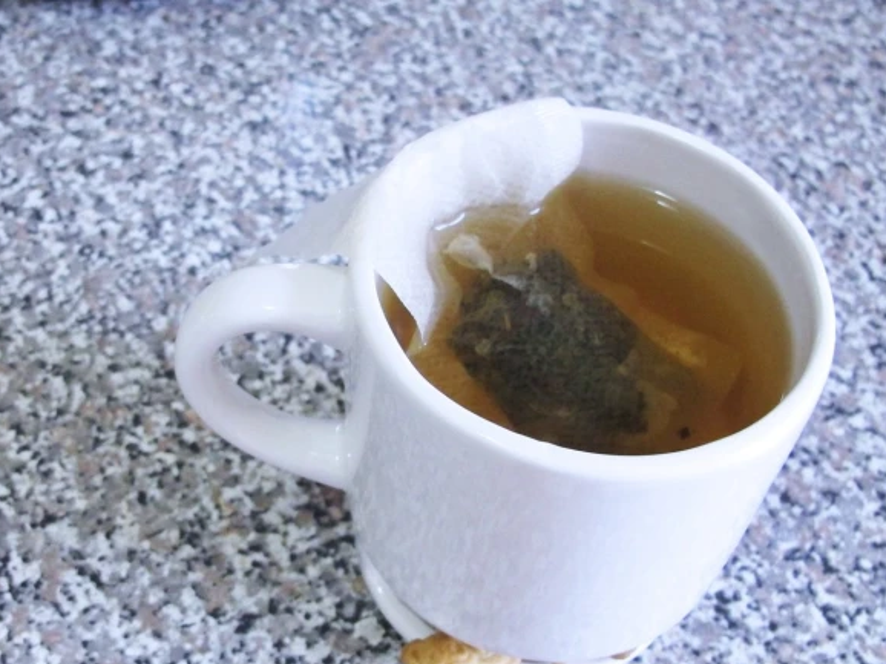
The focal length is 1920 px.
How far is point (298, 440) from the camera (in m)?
0.358
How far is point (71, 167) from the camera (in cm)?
45.7
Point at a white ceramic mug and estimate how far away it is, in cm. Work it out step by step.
Position in the image: (503, 486)
Edges: (218, 431), (807, 417)
Apparent span = √((807 - 218)² + (431 - 417)²) = 589 px
Physical span ≈ 10.1 cm
Distance from the camera = focal length · physical span / apparent span = 1920 · 10.1 / 589 = 32.9 cm
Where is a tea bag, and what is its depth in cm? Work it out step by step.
Position in the image: (572, 338)
Edges: (449, 243), (689, 420)
Apparent span = √((689 - 449)² + (420 - 243)²) = 298 px
Physical span ≈ 5.4 cm
Distance from the camera = focal length · physical span / apparent span = 1920 · 5.4 / 298 = 34.8 cm
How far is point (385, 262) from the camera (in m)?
0.331
